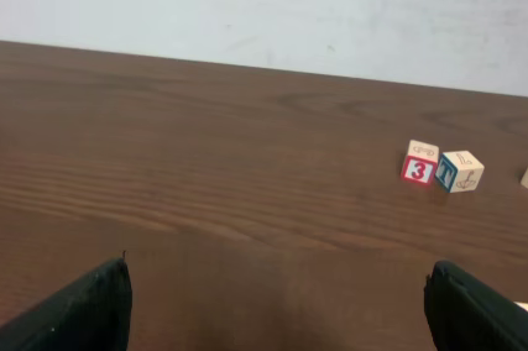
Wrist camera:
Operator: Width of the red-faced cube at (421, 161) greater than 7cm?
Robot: No.
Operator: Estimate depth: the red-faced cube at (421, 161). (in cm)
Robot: Looks like 38.5cm.
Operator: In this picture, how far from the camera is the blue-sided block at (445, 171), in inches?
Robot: It's about 15.2in away.
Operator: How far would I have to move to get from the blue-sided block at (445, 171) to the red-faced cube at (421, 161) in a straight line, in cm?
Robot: It comes to 2.6cm.
